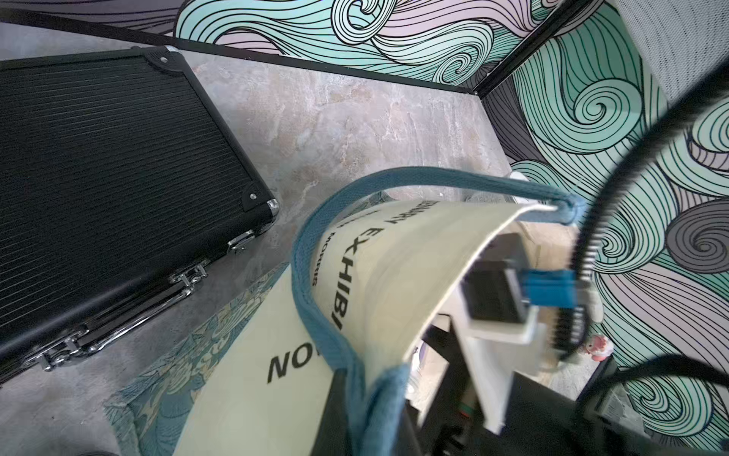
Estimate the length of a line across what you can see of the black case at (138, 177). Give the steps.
True span ~ 25.1 cm
Edge pixels: (138, 48), (138, 324)
Span in the image = 324 - 48 = 276 px
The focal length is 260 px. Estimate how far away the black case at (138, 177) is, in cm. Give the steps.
Depth = focal length * true span / span in the image = 260 * 25.1 / 276 = 23.6 cm
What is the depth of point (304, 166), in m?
0.382
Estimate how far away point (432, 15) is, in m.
0.495
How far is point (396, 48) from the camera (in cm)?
53.5
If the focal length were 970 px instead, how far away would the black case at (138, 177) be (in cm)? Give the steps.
Depth = focal length * true span / span in the image = 970 * 25.1 / 276 = 88.2 cm
